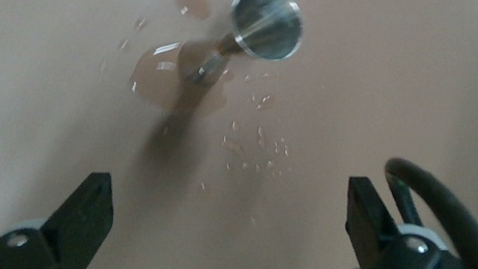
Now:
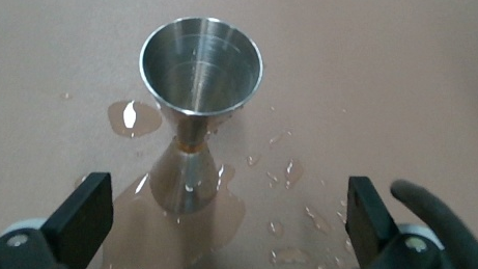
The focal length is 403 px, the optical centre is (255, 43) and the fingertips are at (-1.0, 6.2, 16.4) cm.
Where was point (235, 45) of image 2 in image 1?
[292, 23]
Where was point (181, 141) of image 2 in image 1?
[220, 46]
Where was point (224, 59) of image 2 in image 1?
[279, 27]
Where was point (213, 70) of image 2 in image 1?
[269, 27]
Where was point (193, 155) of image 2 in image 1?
[220, 56]
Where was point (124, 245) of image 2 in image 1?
[147, 76]
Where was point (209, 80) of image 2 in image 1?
[262, 31]
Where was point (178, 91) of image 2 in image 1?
[241, 20]
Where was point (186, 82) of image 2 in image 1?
[249, 19]
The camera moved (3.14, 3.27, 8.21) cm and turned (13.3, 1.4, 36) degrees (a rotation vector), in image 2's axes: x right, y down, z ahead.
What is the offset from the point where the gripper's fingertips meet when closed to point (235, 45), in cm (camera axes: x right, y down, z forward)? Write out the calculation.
Same point in image 1: (292, 23)
Lens distortion: small
With the camera's turn undone = (292, 23) rotated by (-13.3, -1.4, -36) degrees = (293, 96)
Parallax in x = 293 - 235 = 58 px
Pixels from centre = 293 - 255 = 38 px
Depth = (focal length * move right - pixels from centre * move ahead) / parallax = (403 * 3.14 - 38 * 8.21) / 58 = (1265.42 - 311.98) / 58 = 953.44 / 58 = 16.4 cm
Right of the camera = (x - centre x) * depth / focal length = (235 - 255) * 16.4 / 403 = -0.8 cm
Down from the camera = (y - centre y) * depth / focal length = (45 - 43) * 16.4 / 403 = 0.1 cm
From the fingertips = (right, down, depth) - fingertips = (-0.8, 0.1, 16.4) - (-1.0, 6.2, 16.4) = (0.2, -6.1, 0.0) cm
Would the fingertips close on that exact spot? no
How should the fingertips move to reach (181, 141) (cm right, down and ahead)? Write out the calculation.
Same point in image 1: (220, 46)
Lens distortion: small
With the camera's turn undone = (220, 46) rotated by (-13.3, -1.4, -36) degrees = (247, 159)
Parallax in x = 247 - 181 = 66 px
Pixels from centre = 247 - 255 = -8 px
Depth = (focal length * move right - pixels from centre * move ahead) / parallax = (403 * 3.14 - (-8) * 8.21) / 66 = (1265.42 - (-65.68)) / 66 = 1331.1 / 66 = 20.2 cm
Right of the camera = (x - centre x) * depth / focal length = (181 - 255) * 20.2 / 403 = -3.7 cm
Down from the camera = (y - centre y) * depth / focal length = (141 - 43) * 20.2 / 403 = 4.9 cm
From the fingertips = (right, down, depth) - fingertips = (-3.7, 4.9, 20.2) - (-1.0, 6.2, 16.4) = (-2.7, -1.3, 3.8) cm
Would the fingertips close on that exact spot? no
